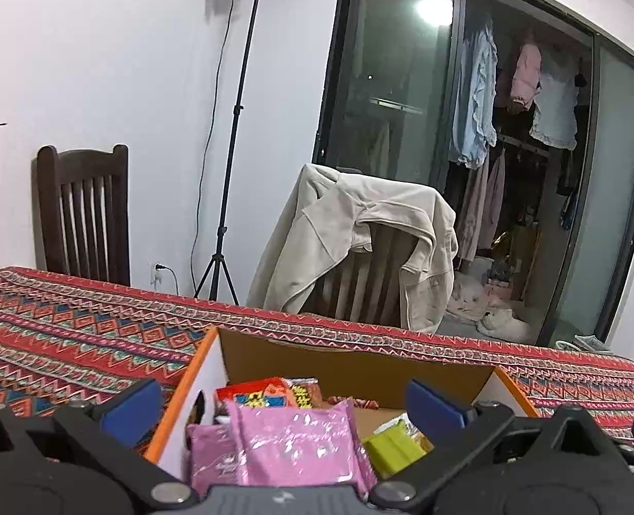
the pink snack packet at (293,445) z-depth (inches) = 8.9
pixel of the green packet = (393,447)
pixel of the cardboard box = (339,360)
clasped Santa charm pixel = no clasped Santa charm in this image
